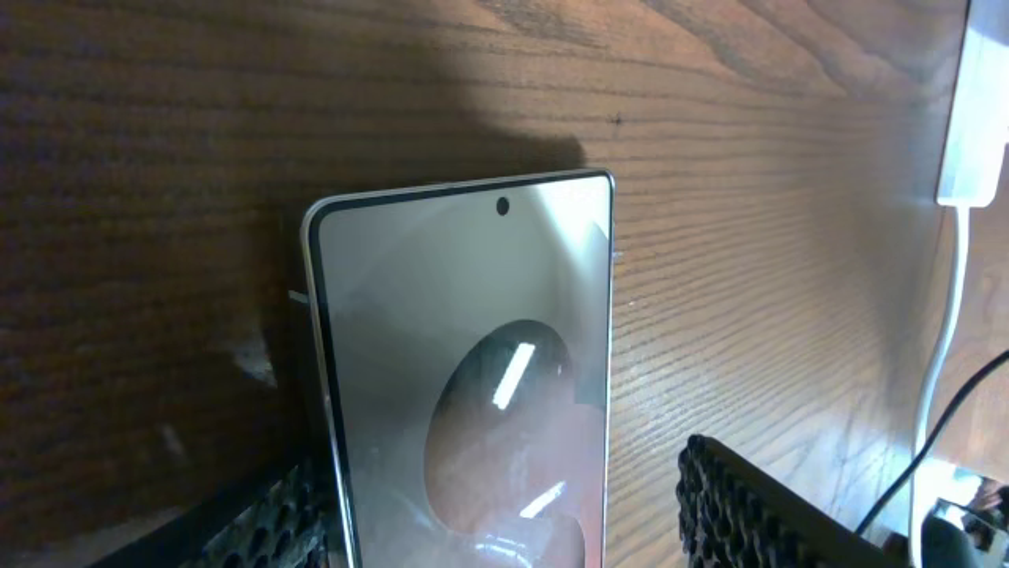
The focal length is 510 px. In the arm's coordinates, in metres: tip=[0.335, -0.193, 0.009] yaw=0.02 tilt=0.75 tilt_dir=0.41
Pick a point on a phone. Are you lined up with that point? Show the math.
Phone: pixel (453, 297)
Going straight down, the gripper lands at: (479, 450)
Error right in the image ≈ -0.006 m
Error up in the image ≈ 0.032 m
Image right, in the arm's axes = (cos(yaw), sin(yaw)) = (cos(0.02), sin(0.02)) = (1.000, 0.020)
Image up, in the arm's axes = (-sin(yaw), cos(yaw)) = (-0.020, 1.000)
Move = error right × image right + error up × image up = -0.006 × (1.000, 0.020) + 0.032 × (-0.020, 1.000) = (-0.007, 0.032) m
Goal = tip + move = (0.335, -0.193) + (-0.007, 0.032) = (0.328, -0.161) m
Length of the move = √((-0.007)² + 0.032²) = 0.033 m
Lined up (within 0.02 m)? 0.033 ≥ 0.02, so no
